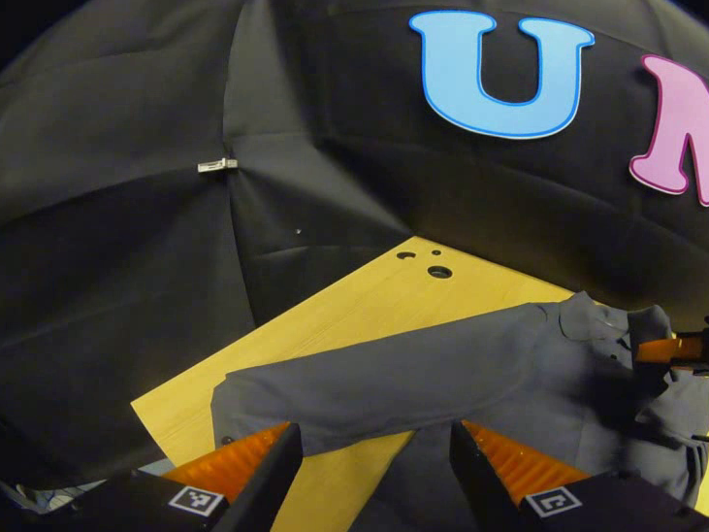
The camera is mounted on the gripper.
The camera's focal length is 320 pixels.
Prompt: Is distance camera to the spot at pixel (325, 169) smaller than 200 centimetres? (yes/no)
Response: Yes

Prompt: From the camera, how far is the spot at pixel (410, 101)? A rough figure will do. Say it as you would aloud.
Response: Fifty-five centimetres

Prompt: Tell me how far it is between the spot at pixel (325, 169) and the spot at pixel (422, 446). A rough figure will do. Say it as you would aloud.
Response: Seventy-one centimetres

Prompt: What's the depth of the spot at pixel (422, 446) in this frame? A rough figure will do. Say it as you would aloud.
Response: Twenty-eight centimetres

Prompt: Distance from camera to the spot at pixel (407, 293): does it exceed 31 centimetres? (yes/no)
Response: Yes

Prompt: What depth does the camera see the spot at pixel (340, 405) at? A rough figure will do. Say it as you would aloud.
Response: Thirty-four centimetres

